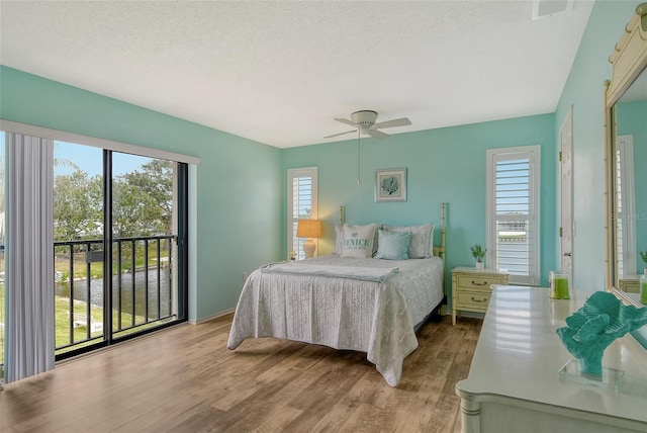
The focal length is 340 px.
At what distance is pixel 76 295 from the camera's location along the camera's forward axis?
10.5 ft

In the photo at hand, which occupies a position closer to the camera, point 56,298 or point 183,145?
point 56,298

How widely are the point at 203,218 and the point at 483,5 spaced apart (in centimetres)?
354

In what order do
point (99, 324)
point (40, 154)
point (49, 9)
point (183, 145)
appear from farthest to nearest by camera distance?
1. point (183, 145)
2. point (99, 324)
3. point (40, 154)
4. point (49, 9)

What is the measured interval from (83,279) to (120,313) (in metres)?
0.54

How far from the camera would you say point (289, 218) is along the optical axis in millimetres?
5598

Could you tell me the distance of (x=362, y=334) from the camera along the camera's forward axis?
2.75 meters

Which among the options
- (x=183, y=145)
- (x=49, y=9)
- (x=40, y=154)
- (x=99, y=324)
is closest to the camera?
(x=49, y=9)

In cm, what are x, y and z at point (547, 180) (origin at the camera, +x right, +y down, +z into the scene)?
(255, -41, 383)

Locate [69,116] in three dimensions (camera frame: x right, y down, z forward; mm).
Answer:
(-2214, -867, 2934)

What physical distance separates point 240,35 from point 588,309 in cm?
228

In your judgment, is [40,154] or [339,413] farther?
[40,154]

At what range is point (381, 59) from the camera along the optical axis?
2.50 meters

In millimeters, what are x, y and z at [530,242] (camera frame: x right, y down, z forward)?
(2405, 300, 3918)

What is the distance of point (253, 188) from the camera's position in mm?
5051

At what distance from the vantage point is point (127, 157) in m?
3.53

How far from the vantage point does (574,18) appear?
2.00m

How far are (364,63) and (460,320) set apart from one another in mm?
3206

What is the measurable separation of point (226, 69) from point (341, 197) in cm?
285

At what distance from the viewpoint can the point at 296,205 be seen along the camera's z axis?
5570 mm

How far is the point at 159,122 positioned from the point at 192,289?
1982 millimetres

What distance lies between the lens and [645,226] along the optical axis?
3.56ft

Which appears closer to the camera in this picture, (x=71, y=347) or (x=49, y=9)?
(x=49, y=9)
